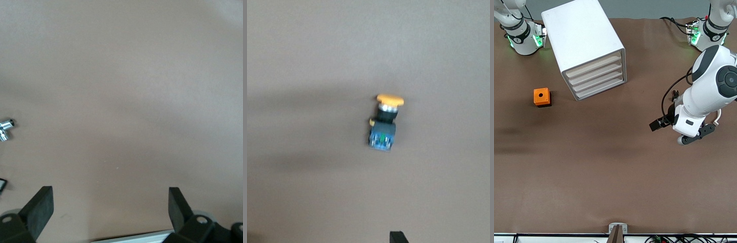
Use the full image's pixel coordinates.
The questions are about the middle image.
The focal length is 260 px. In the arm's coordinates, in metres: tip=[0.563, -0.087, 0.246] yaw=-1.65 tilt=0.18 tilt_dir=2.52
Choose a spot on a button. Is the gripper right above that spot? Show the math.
Button: pixel (384, 122)
Spot straight below the gripper: (338, 138)
Offset right in the image ≈ 0.071 m
Offset up in the image ≈ 0.030 m
Image right, in the arm's axes = (cos(yaw), sin(yaw)) = (cos(-1.65), sin(-1.65)) = (-0.079, -0.997)
Image up, in the arm's axes = (-sin(yaw), cos(yaw)) = (0.997, -0.079)
Move = offset right · image right + offset up · image up = 0.071 · (-0.079, -0.997) + 0.030 · (0.997, -0.079) = (0.024, -0.073) m
Target = tip + move = (0.563, -0.087) + (0.024, -0.073) = (0.587, -0.160) m
Distance to move = √(0.024² + (-0.073)²) = 0.077 m
Lined up (within 0.02 m)? 0.077 ≥ 0.02, so no
